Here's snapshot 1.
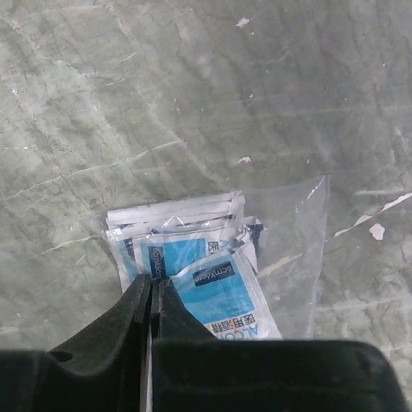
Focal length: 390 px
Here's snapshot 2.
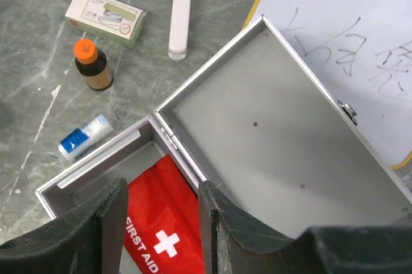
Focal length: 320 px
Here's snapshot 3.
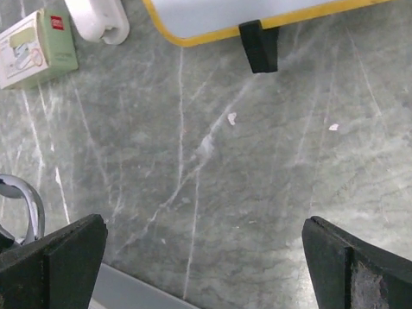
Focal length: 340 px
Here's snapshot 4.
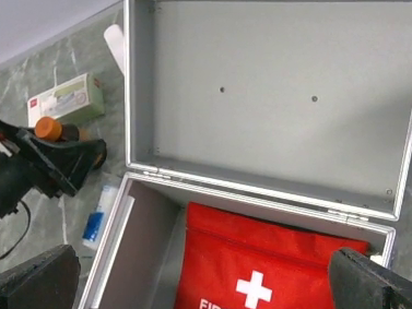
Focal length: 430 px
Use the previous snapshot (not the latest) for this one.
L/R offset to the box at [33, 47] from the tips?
175 mm to the left or so.
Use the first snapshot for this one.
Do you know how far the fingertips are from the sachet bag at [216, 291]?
It's 22 mm.
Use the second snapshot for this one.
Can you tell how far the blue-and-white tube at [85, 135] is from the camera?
Its depth is about 458 mm.
